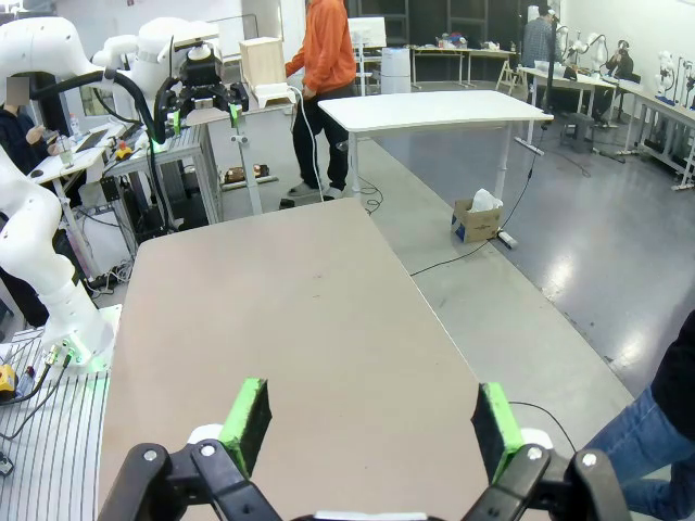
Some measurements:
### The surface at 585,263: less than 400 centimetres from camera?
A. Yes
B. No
A

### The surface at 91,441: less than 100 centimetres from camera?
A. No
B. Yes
B

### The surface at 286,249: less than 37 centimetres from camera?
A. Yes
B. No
B

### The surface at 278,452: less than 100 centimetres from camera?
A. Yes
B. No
A

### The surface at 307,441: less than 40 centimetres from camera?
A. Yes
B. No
B

